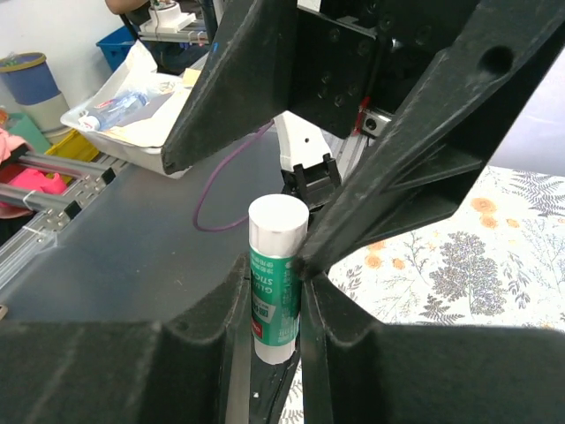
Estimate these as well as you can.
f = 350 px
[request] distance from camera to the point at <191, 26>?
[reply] It's 49.7 inches away.
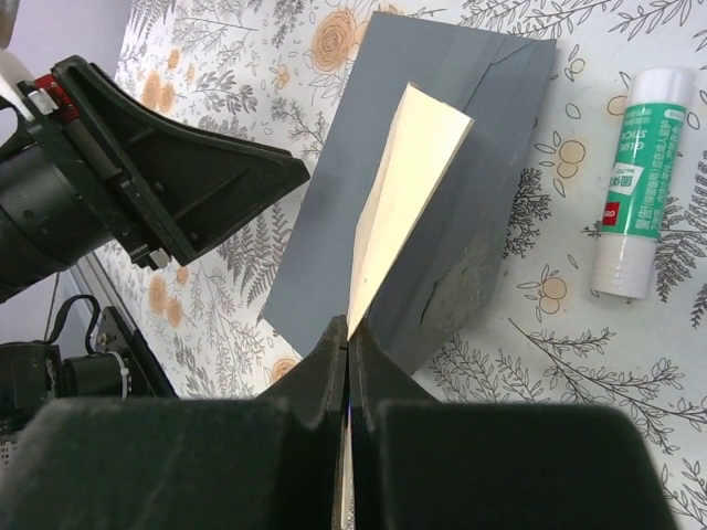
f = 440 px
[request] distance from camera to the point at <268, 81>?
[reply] It's 13.0 inches away.
